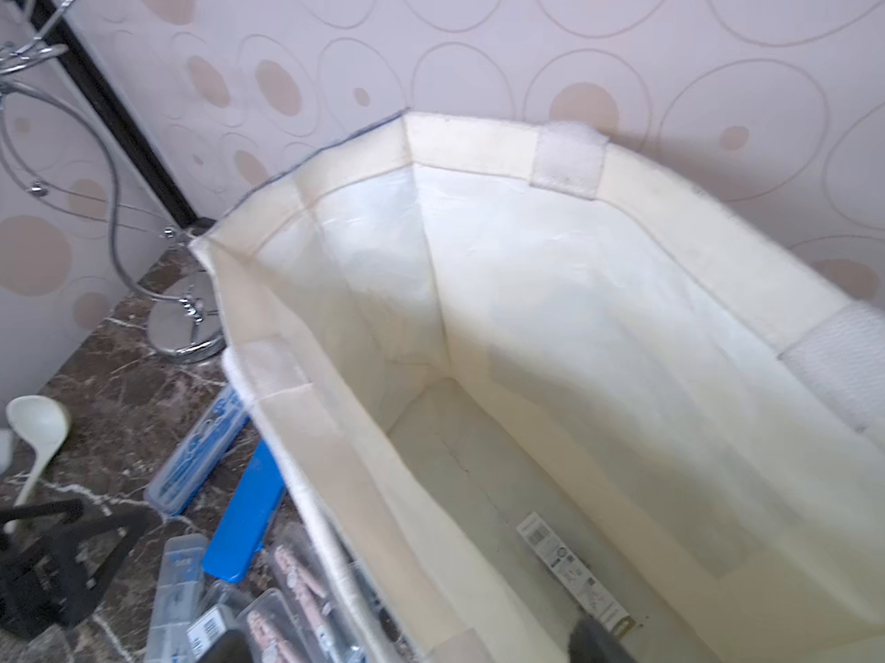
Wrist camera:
[request] Q: how far are the fingertips from the bag near (x=523, y=341) (cm)? Digits only.
[reply] 29.1
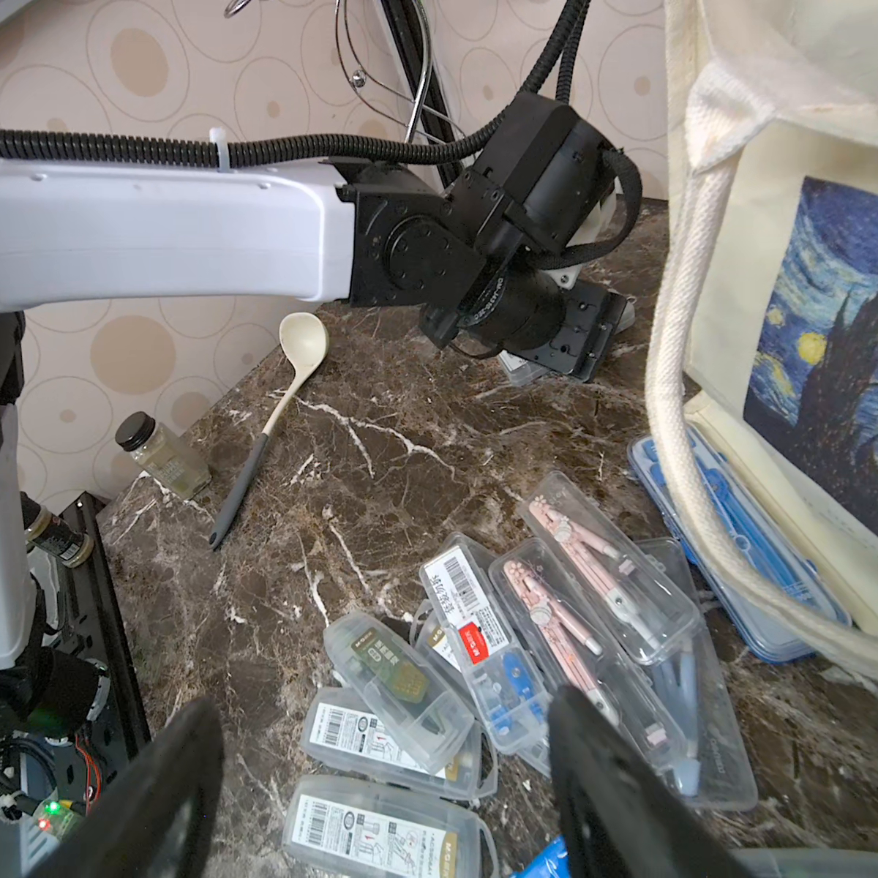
[request] Q: how far are the fingertips from the red label near (x=475, y=642) (cm)? Digits only.
[reply] 24.2
